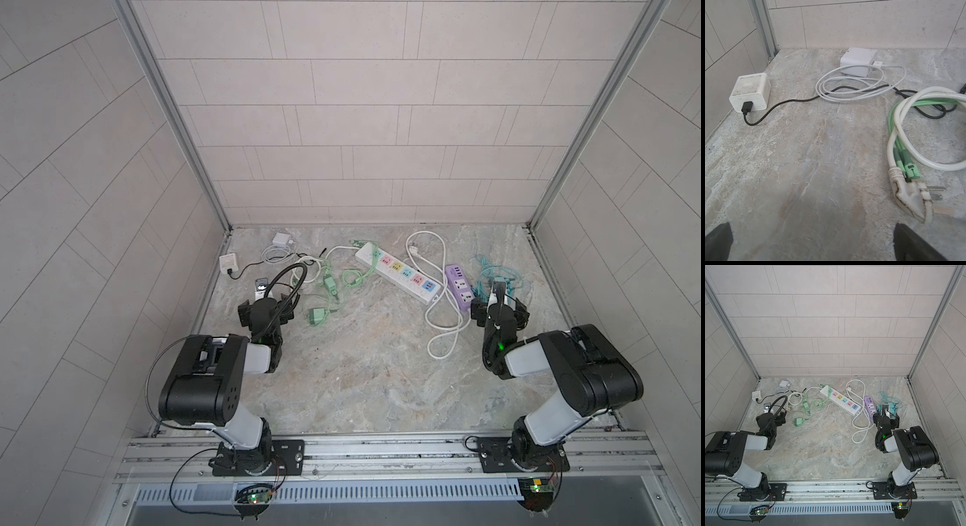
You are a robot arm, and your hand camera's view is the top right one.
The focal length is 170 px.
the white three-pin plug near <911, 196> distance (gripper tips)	4.3 in
